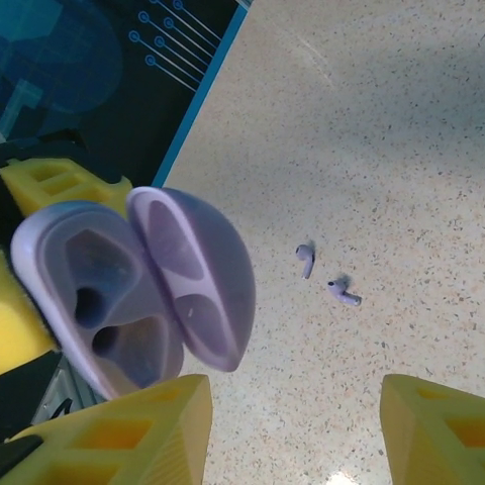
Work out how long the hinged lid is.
0.044 m

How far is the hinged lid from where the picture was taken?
0.091 m

